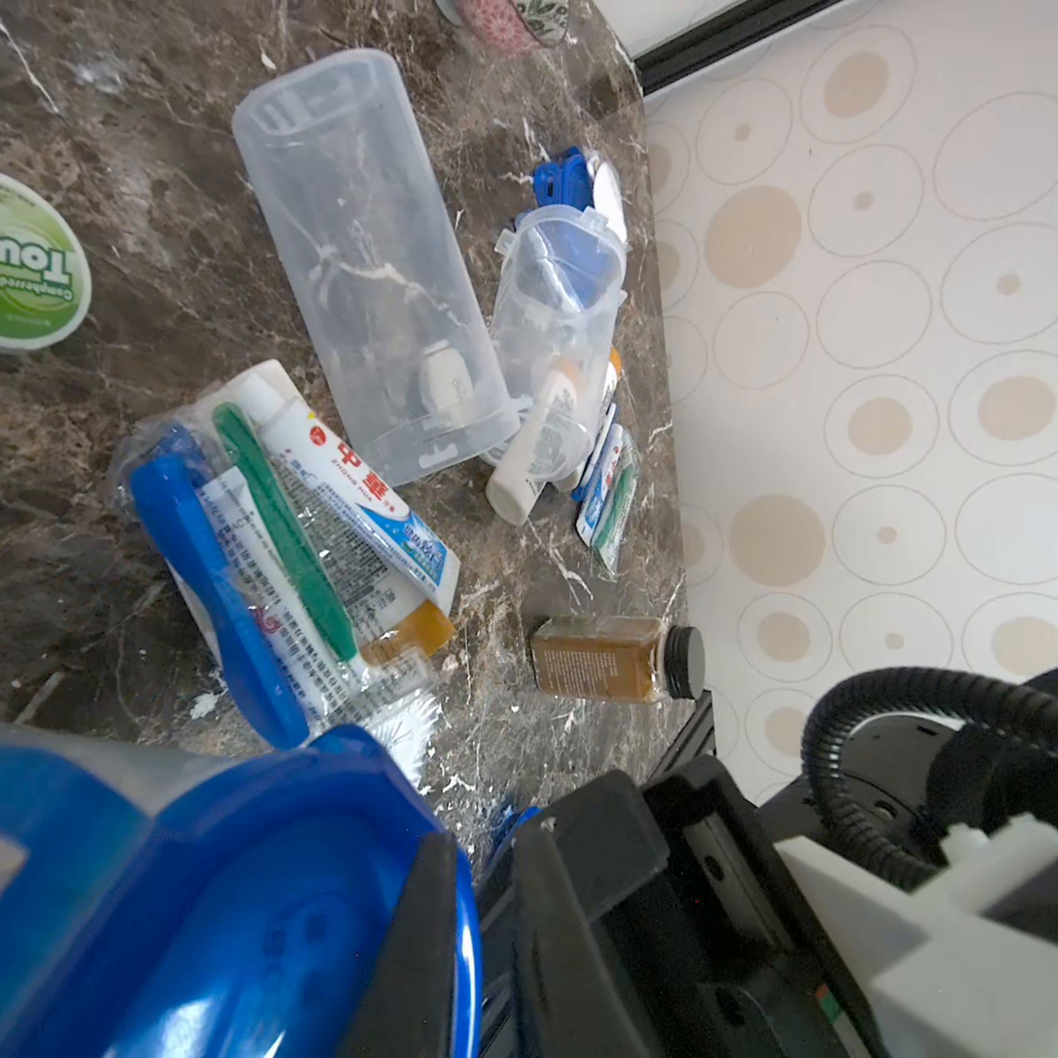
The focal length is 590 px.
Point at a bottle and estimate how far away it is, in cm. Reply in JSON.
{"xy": [622, 659], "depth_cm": 37.4}
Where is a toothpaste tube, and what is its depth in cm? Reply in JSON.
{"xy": [298, 438], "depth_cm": 19.3}
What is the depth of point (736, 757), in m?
0.775
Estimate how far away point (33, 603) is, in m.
0.177
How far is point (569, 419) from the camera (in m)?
0.399
